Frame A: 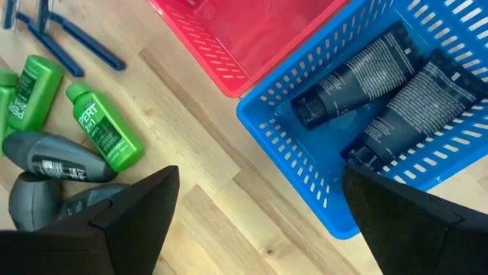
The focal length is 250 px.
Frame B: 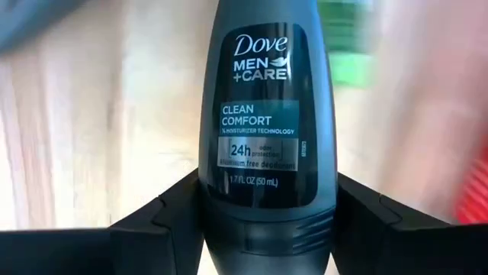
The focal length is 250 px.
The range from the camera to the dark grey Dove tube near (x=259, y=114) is 2.8 inches.
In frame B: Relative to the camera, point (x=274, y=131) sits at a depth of 2.7 inches.
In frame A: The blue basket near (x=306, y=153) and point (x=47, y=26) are 12.1 inches apart.
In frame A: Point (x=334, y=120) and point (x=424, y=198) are 5.4 inches apart.
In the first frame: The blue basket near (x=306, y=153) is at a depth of 8.3 inches.
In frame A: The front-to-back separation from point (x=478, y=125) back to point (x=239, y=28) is 2.6 inches.
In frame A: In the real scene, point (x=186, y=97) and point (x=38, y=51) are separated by 7.6 inches, point to point.
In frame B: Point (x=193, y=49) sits 5.4 inches from the camera.
